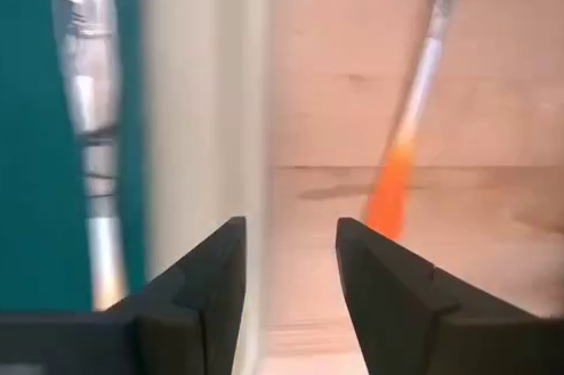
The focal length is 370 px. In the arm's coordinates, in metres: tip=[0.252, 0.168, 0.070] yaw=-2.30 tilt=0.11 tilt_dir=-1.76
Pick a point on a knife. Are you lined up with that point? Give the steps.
Knife: pixel (93, 136)
Going straight down, the gripper lands at: (265, 162)
Gap right in the picture ≈ -0.079 m
Gap up in the picture ≈ 0.015 m
Picture right, in the arm's axes = (cos(yaw), sin(yaw)) = (cos(-2.30), sin(-2.30)) = (-0.666, -0.746)
Picture up, in the arm's axes = (-sin(yaw), cos(yaw)) = (0.746, -0.666)
Move = gap right × picture right + gap up × picture up = -0.079 × (-0.666, -0.746) + 0.015 × (0.746, -0.666) = (0.064, 0.049) m
Goal = tip + move = (0.252, 0.168) + (0.064, 0.049) = (0.316, 0.217) m
Distance to move = √(0.064² + 0.049²) = 0.081 m
Lined up (within 0.02 m)? 0.081 ≥ 0.02, so no
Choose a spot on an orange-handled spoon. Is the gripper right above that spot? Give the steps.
Orange-handled spoon: pixel (407, 136)
Going straight down, the gripper lands at: (265, 162)
Gap right in the picture ≈ 0.076 m
Gap up in the picture ≈ 0.009 m
Picture right, in the arm's axes = (cos(yaw), sin(yaw)) = (cos(-2.30), sin(-2.30)) = (-0.666, -0.746)
Picture up, in the arm's axes = (-sin(yaw), cos(yaw)) = (0.746, -0.666)
Move = gap right × picture right + gap up × picture up = 0.076 × (-0.666, -0.746) + 0.009 × (0.746, -0.666) = (-0.044, -0.063) m
Goal = tip + move = (0.252, 0.168) + (-0.044, -0.063) = (0.208, 0.105) m
Distance to move = √((-0.044)² + (-0.063)²) = 0.077 m
Lined up (within 0.02 m)? 0.077 ≥ 0.02, so no
